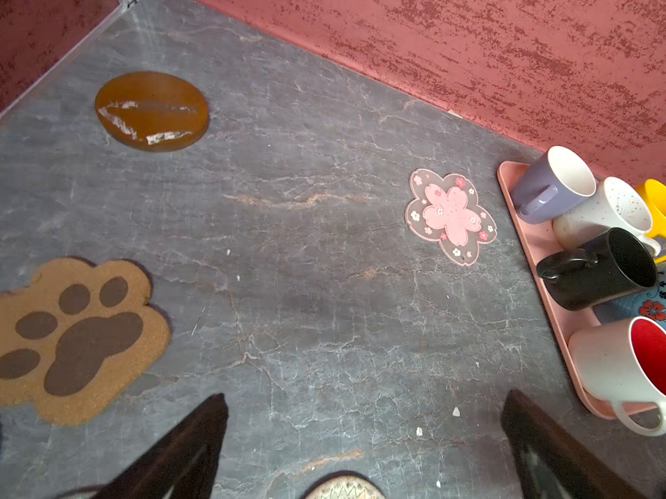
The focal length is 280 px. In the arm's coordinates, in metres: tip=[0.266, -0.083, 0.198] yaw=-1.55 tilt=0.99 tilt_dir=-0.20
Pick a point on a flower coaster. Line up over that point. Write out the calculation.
Flower coaster: at (447, 219)
Spot straight below the gripper: (294, 410)
Error right in the image ≈ 0.193 m
Error up in the image ≈ 0.227 m
Image right, in the arm's axes = (cos(yaw), sin(yaw)) = (cos(-1.55), sin(-1.55)) = (0.021, -1.000)
Image up, in the arm's axes = (-sin(yaw), cos(yaw)) = (1.000, 0.021)
Move = error right × image right + error up × image up = 0.193 × (0.021, -1.000) + 0.227 × (1.000, 0.021) = (0.231, -0.188) m
Goal = tip + move = (0.266, -0.083) + (0.231, -0.188) = (0.497, -0.271) m
Length of the move = √(0.231² + (-0.188)²) = 0.298 m
Lined up already (within 0.02 m)? 0.298 ≥ 0.02, so no
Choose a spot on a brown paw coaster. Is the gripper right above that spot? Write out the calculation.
Brown paw coaster: at (75, 335)
Spot straight below the gripper: (294, 410)
Error right in the image ≈ -0.178 m
Error up in the image ≈ 0.050 m
Image right, in the arm's axes = (cos(yaw), sin(yaw)) = (cos(-1.55), sin(-1.55)) = (0.021, -1.000)
Image up, in the arm's axes = (-sin(yaw), cos(yaw)) = (1.000, 0.021)
Move = error right × image right + error up × image up = -0.178 × (0.021, -1.000) + 0.050 × (1.000, 0.021) = (0.046, 0.179) m
Goal = tip + move = (0.266, -0.083) + (0.046, 0.179) = (0.312, 0.096) m
Length of the move = √(0.046² + 0.179²) = 0.185 m
Lined up (within 0.02 m)? 0.185 ≥ 0.02, so no
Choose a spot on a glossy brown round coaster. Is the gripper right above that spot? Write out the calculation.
Glossy brown round coaster: at (152, 111)
Spot straight below the gripper: (294, 410)
Error right in the image ≈ -0.192 m
Error up in the image ≈ 0.284 m
Image right, in the arm's axes = (cos(yaw), sin(yaw)) = (cos(-1.55), sin(-1.55)) = (0.021, -1.000)
Image up, in the arm's axes = (-sin(yaw), cos(yaw)) = (1.000, 0.021)
Move = error right × image right + error up × image up = -0.192 × (0.021, -1.000) + 0.284 × (1.000, 0.021) = (0.280, 0.198) m
Goal = tip + move = (0.266, -0.083) + (0.280, 0.198) = (0.546, 0.115) m
Length of the move = √(0.280² + 0.198²) = 0.343 m
Lined up (within 0.02 m)? 0.343 ≥ 0.02, so no
